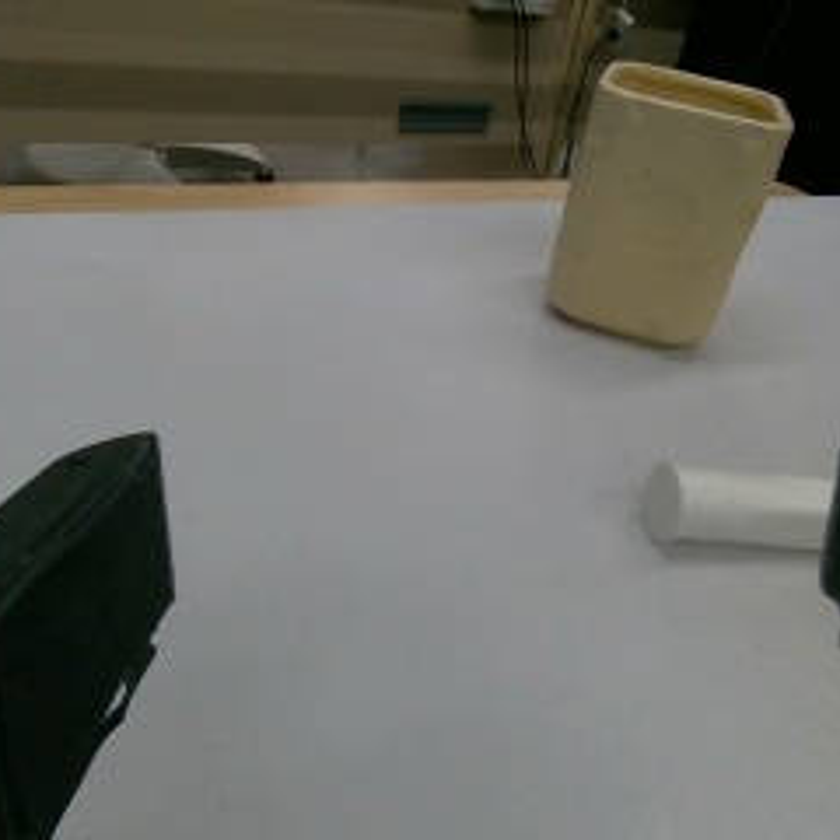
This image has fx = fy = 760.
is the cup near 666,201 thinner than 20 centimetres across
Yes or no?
Yes
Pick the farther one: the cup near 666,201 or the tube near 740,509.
The cup
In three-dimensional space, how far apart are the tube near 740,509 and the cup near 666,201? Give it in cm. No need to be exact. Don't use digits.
Fourteen centimetres
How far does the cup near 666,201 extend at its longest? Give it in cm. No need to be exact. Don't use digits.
Thirteen centimetres
